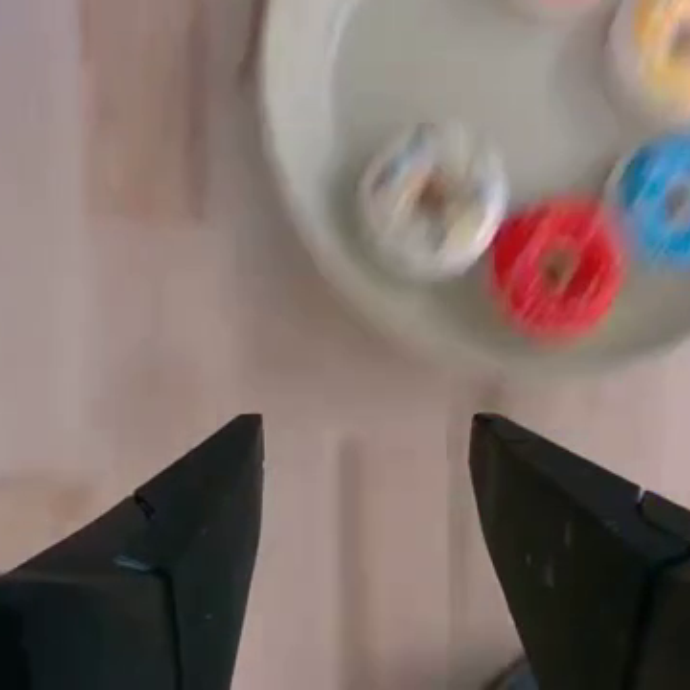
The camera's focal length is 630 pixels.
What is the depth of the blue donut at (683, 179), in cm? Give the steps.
True span: about 5.0 cm
Edge pixels: (681, 135), (681, 267)
Apparent span = 267 - 135 = 132 px
Depth = focal length * true span / apparent span = 630 * 5.0 / 132 = 23.9 cm
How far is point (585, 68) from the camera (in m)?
0.24
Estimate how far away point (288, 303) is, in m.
0.23
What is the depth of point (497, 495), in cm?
10.2
